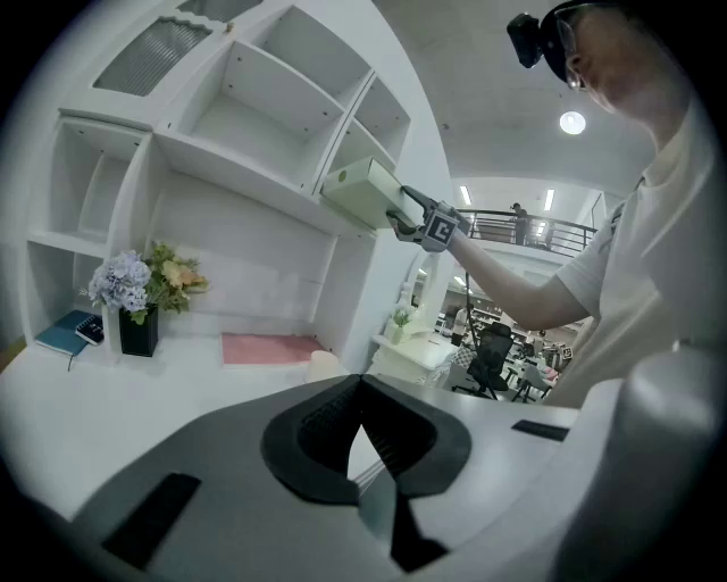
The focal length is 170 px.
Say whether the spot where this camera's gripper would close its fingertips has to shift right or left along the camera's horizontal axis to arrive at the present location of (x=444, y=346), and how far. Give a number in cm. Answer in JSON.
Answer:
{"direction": "right", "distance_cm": 76.3}

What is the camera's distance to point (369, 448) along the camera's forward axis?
295mm

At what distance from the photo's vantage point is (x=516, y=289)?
0.28 metres

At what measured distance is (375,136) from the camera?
690mm

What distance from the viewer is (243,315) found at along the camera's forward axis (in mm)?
563

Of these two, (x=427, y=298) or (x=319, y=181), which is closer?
(x=319, y=181)

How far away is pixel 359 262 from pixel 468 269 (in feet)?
1.33

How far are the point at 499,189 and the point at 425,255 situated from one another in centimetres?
433.4

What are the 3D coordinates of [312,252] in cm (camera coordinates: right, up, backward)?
(-20.2, 16.9, -70.8)

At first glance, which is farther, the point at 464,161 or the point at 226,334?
the point at 464,161

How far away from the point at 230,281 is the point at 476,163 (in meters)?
5.32

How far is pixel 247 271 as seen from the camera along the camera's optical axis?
1.768 ft

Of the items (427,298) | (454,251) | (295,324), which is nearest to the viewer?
(454,251)

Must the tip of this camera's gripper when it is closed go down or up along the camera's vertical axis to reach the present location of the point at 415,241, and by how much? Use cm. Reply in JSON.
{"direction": "up", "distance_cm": 16.4}

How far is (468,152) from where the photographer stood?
309.3 cm

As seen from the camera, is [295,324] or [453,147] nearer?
[295,324]

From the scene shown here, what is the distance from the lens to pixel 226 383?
328 mm

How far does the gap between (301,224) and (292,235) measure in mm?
60

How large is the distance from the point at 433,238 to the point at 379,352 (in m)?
0.96

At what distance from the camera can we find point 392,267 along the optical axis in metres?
1.12

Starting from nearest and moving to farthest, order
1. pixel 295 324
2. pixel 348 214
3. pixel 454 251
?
pixel 454 251 → pixel 348 214 → pixel 295 324

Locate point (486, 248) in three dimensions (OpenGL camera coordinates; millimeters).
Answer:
(2743, 959, -3184)

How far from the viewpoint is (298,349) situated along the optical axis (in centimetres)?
62.2

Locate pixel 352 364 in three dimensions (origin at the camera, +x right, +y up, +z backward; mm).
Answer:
(-51, -481, -1100)

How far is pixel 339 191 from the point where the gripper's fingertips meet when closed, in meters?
0.41

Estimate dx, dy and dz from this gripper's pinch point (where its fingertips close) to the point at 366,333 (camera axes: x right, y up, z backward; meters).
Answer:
(0.032, -0.218, -1.004)

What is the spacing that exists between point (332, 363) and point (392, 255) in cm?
80.3
